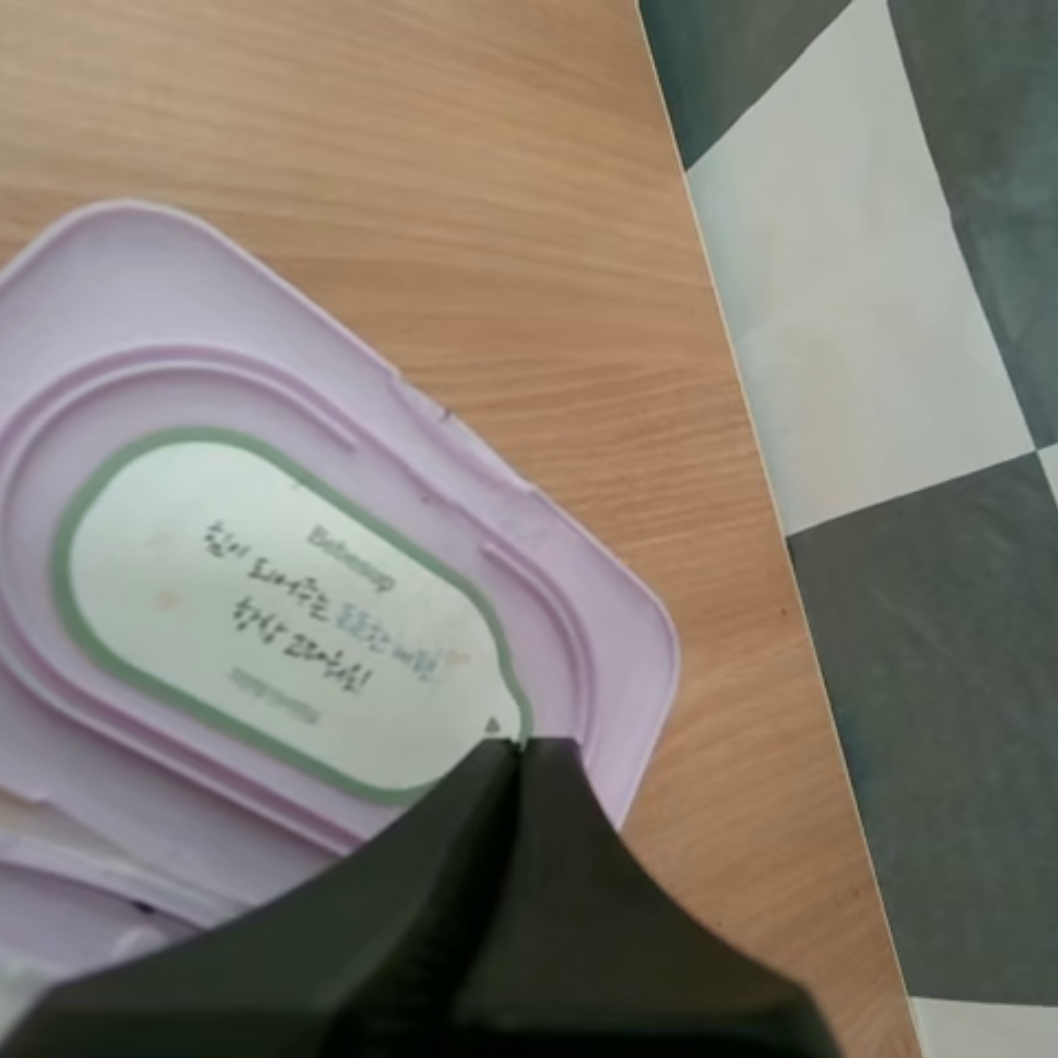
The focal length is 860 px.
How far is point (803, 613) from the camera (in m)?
0.284
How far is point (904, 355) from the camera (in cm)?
26.3
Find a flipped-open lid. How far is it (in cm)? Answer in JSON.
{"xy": [267, 616], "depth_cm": 17.7}
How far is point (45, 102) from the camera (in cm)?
17.8
